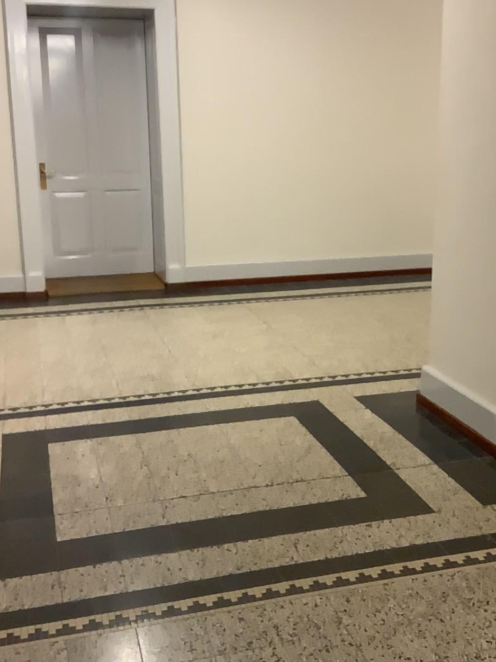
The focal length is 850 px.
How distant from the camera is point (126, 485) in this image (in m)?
3.51

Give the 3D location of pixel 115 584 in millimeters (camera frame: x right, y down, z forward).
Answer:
(-428, 818, 2795)

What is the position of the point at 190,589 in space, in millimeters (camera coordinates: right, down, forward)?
(-183, 824, 2764)

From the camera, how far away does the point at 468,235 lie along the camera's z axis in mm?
3883

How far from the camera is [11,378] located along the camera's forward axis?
4888 millimetres

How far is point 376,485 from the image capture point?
346 centimetres

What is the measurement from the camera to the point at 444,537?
3.04m

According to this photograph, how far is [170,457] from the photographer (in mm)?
3780

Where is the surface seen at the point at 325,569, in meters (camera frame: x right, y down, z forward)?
(0.26, 0.79, 2.86)

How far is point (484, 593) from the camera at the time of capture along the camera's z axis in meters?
2.70

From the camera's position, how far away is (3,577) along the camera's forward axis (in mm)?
2849

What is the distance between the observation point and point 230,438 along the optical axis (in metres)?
3.99
